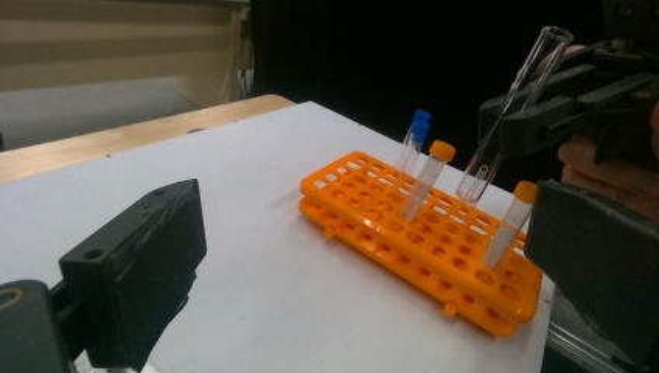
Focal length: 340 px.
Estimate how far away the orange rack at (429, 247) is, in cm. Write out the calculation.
Physical size ≈ 24.1 cm
Opposite edges: (308, 176), (536, 303)
Size in pixels = √((536 − 308)² + (303 − 176)²) = 261 px
Depth = focal length × physical size ÷ size in pixels = 340 × 24.1 ÷ 261 = 31.4 cm
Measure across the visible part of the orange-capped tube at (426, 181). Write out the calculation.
Physical size ≈ 8.4 cm
Opposite edges: (408, 219), (446, 143)
Size in pixels = √((446 − 408)² + (219 − 143)²) = 85 px
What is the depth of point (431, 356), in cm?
27.4
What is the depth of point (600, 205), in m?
0.070
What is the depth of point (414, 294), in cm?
32.5
